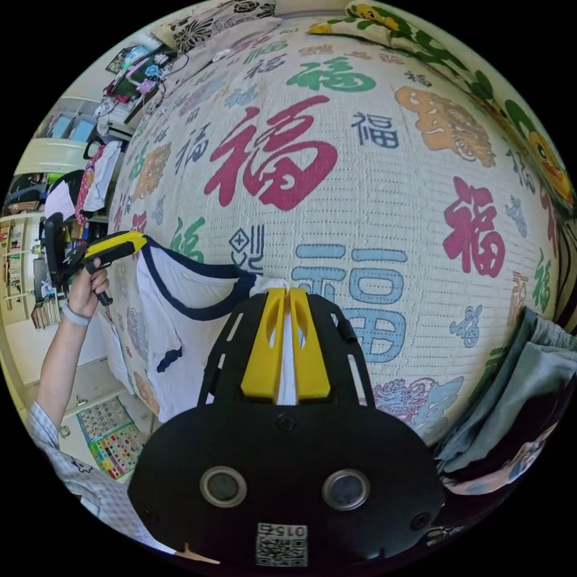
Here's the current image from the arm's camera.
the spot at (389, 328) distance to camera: 16 centimetres
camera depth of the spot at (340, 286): 17 centimetres
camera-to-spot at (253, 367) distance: 7 centimetres
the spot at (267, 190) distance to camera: 18 centimetres
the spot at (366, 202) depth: 15 centimetres
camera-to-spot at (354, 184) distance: 15 centimetres
